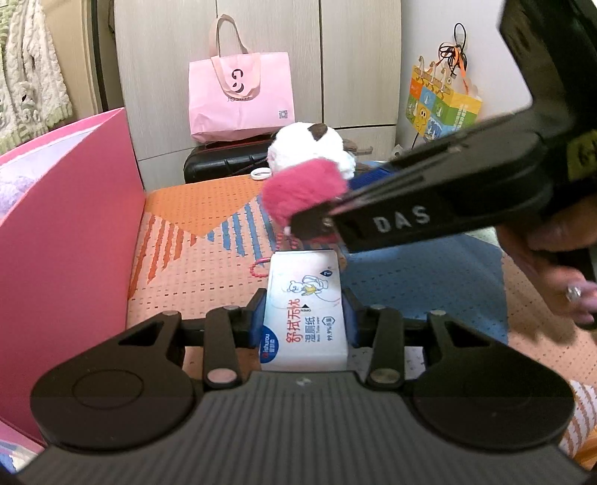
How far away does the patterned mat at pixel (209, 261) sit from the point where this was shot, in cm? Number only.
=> 20.2
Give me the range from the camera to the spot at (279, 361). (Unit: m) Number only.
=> 0.116
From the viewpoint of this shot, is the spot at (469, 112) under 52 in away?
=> yes
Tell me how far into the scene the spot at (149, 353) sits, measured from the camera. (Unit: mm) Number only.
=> 62
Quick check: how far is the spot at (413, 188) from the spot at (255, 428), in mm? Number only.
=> 77
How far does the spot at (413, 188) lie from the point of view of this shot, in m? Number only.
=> 0.081
